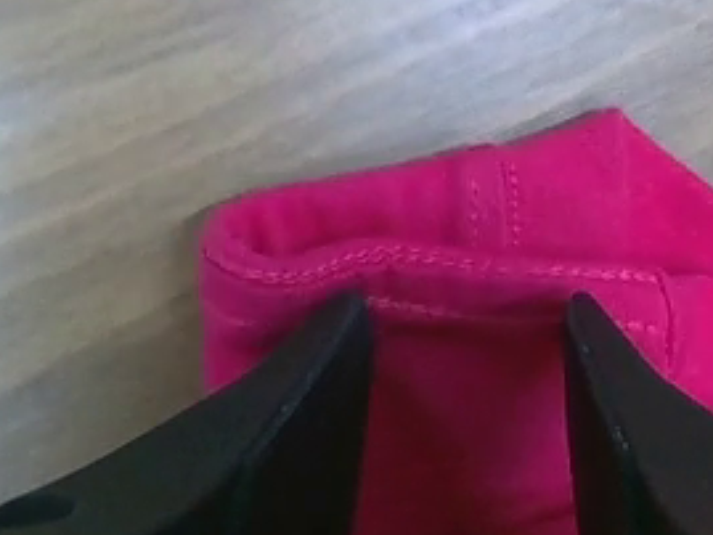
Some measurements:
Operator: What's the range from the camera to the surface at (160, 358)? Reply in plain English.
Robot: The depth of the surface at (160, 358) is 15.3 centimetres.
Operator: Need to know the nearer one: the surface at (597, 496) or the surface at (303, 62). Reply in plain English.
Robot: When the surface at (597, 496) and the surface at (303, 62) are compared by distance to the camera, the closer is the surface at (597, 496).
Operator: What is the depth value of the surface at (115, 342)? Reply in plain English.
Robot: From the viewpoint of this photo, the surface at (115, 342) is 15.2 centimetres away.
